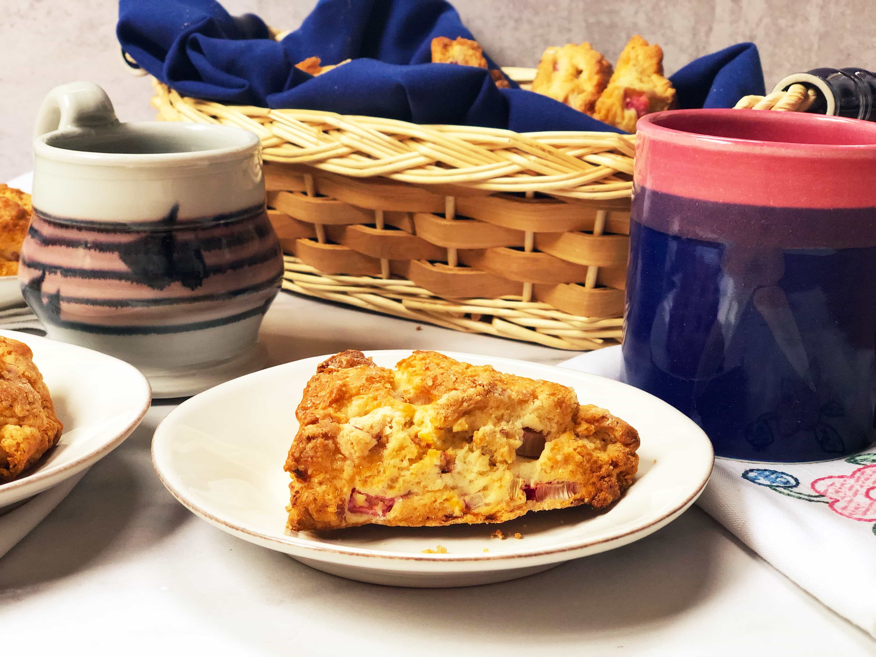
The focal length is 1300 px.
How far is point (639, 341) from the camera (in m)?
0.444
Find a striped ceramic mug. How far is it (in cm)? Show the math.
Pixel: (151, 240)
Edges: (53, 90), (232, 377)
Span in the image = sqrt((232 - 53)^2 + (377 - 90)^2) = 338 px
True span ≈ 12.0 cm
Depth = focal length * true span / span in the image = 1300 * 12.0 / 338 = 46.2 cm
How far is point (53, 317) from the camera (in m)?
0.469
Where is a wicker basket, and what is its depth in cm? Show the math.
Pixel: (448, 220)
Edges: (160, 118), (623, 265)
Span in the image = sqrt((623 - 160)^2 + (265 - 118)^2) = 486 px
True span ≈ 19.5 cm
Depth = focal length * true span / span in the image = 1300 * 19.5 / 486 = 52.2 cm
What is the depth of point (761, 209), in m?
0.401
